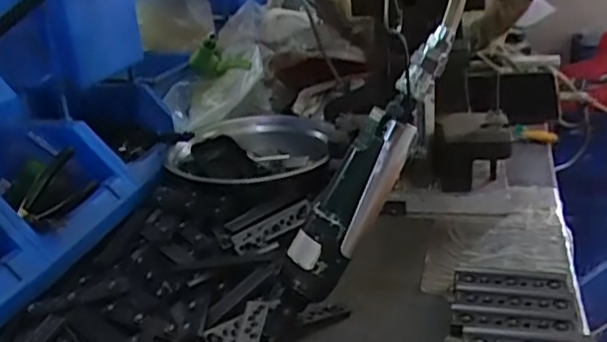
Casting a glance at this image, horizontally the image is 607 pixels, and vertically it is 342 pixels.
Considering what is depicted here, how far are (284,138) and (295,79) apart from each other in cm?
18.5

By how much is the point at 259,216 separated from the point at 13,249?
22.3 cm

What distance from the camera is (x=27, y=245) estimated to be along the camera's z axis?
0.526 m

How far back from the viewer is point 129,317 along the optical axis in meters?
0.482

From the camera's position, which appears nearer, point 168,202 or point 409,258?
point 409,258

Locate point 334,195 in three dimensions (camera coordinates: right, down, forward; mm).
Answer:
(21, 16, 424)

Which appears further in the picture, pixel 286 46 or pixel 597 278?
pixel 597 278

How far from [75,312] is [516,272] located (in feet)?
1.183

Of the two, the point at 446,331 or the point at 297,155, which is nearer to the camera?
the point at 446,331

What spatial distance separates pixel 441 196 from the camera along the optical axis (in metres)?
0.660

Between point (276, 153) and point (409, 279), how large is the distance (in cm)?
30.0

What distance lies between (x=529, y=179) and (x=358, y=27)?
26.7 cm

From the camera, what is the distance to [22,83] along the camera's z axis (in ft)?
2.087

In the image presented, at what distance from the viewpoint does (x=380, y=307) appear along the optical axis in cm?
51.7

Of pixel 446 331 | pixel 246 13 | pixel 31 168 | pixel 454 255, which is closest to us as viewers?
pixel 446 331

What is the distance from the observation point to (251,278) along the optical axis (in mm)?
522

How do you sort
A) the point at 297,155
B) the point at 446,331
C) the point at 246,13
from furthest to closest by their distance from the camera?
the point at 246,13, the point at 297,155, the point at 446,331

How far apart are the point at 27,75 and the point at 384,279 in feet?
1.318

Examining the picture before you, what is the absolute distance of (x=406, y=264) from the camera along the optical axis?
0.572 meters

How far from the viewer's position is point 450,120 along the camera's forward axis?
0.704 meters

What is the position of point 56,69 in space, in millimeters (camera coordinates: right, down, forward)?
(-248, -102, 640)

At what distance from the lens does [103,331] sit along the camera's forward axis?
1.555 feet

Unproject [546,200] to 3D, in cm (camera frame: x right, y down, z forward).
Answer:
(25.6, 3.1, 67.1)
